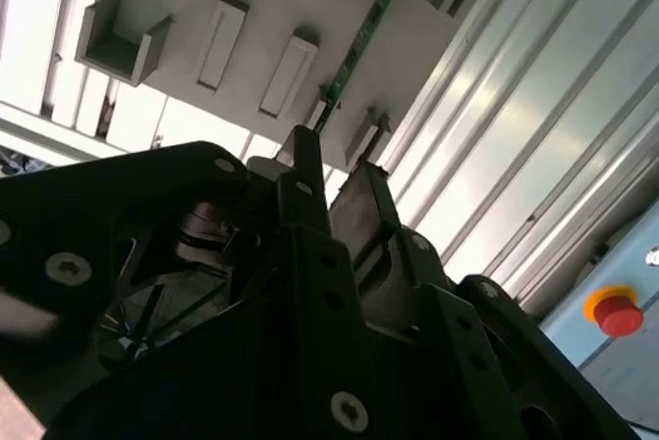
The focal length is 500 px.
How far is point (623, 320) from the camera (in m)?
0.343
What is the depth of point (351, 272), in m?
0.094
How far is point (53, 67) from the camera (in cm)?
33.5
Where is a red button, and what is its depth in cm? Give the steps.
Position in the image: (619, 319)
Opposite edges: (602, 301), (634, 333)
Span in pixels = sqrt((634 - 602)^2 + (333 - 301)^2) = 45 px
Physical span: about 3.1 cm
Depth = focal length * physical span / span in pixels = 500 * 3.1 / 45 = 34.4 cm
